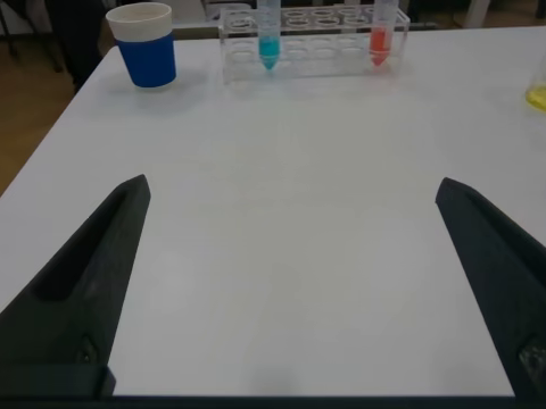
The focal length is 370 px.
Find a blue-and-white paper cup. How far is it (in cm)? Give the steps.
Position in the image: (140, 22)
Endpoints: (118, 47), (172, 43)
Size in the image = √((172 − 118)² + (47 − 43)²) = 54 px
Actual size ≈ 6.4 cm
Depth = focal length × actual size ÷ size in the image = 370 × 6.4 ÷ 54 = 43.9 cm
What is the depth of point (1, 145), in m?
1.699
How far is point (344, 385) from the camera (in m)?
0.214
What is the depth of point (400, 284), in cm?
26.2
